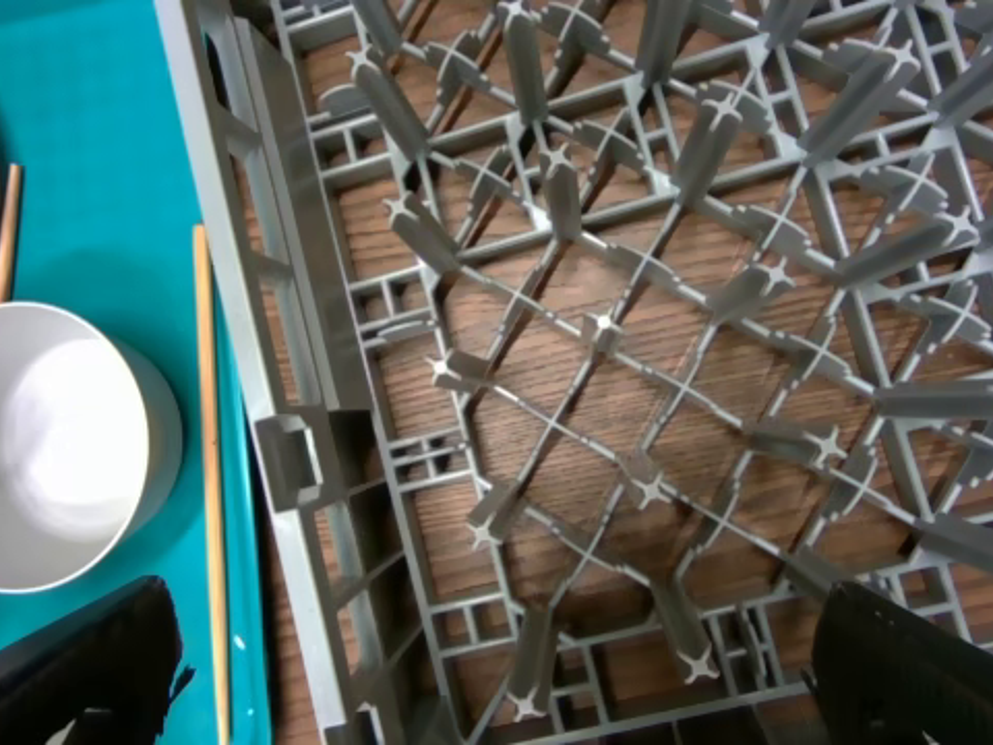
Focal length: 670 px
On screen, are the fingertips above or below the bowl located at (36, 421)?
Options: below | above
below
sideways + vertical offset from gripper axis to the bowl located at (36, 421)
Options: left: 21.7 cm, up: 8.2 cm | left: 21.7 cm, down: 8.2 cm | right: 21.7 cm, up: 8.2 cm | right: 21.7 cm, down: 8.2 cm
left: 21.7 cm, down: 8.2 cm
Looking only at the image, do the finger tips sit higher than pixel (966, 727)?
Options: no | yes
yes
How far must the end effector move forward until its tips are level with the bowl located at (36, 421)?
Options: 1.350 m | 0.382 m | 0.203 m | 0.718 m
0.203 m
